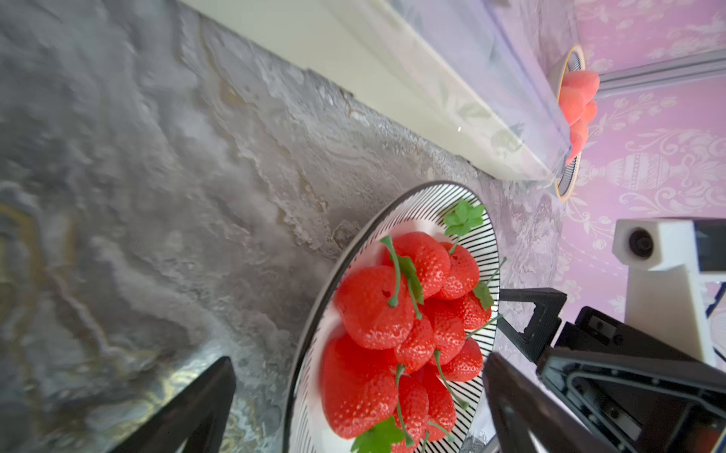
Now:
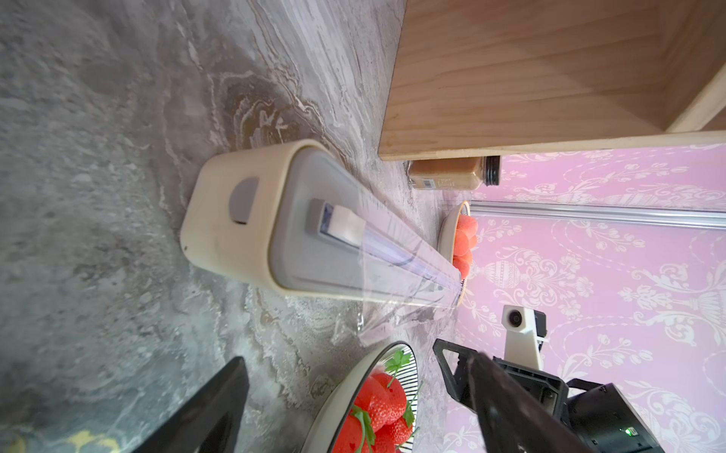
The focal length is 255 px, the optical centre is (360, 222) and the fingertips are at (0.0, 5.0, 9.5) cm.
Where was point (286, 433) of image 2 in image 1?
[301, 277]
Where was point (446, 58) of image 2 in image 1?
out of view
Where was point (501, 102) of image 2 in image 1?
out of view
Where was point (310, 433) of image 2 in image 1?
[325, 290]
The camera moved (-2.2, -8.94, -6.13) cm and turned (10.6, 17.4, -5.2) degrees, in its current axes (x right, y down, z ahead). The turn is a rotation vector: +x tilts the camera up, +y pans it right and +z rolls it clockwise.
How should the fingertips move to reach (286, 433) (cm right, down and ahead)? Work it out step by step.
Match in image 1: (301, 277)
Lens distortion: small, but non-square pixels can throw off triangulation
Estimated depth ≈ 17.3 cm
Right of the camera ≈ -5.0 cm
Down from the camera ≈ 13.4 cm
From the fingertips = (right, down, depth) − fingertips = (-5.0, 13.4, 17.3) − (0.0, 5.0, 9.5) = (-5.0, 8.4, 7.8) cm
Between the fingers? no
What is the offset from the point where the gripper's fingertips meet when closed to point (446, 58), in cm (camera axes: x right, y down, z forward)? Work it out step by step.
Match in image 1: out of view, so can't triangulate
Estimated depth ≈ 25.1 cm
Right of the camera ≈ 8.5 cm
Down from the camera ≈ -15.2 cm
From the fingertips = (right, down, depth) − fingertips = (8.5, -15.2, 25.1) − (0.0, 5.0, 9.5) = (8.5, -20.2, 15.6) cm
Between the fingers? no
